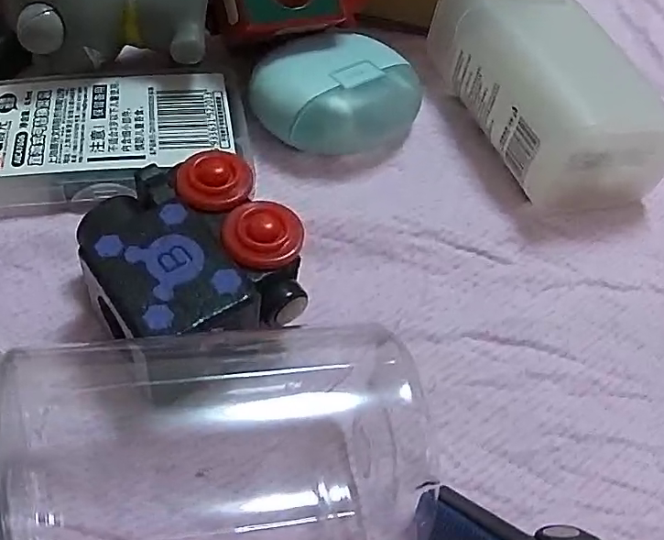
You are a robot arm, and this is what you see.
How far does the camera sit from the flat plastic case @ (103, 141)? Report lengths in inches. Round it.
The distance between the lens and the flat plastic case @ (103, 141) is 8 in.

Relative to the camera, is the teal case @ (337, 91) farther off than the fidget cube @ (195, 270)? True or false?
true

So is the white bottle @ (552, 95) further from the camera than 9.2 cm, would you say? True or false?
true

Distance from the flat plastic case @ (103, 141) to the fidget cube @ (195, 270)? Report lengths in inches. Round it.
distance from the fidget cube @ (195, 270) to the flat plastic case @ (103, 141) is roughly 3 in

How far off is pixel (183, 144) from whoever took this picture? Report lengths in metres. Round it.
Pixel (183, 144) lies at roughly 0.20 m from the camera.

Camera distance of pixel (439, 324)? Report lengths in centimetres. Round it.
The camera sees pixel (439, 324) at a depth of 19 cm.

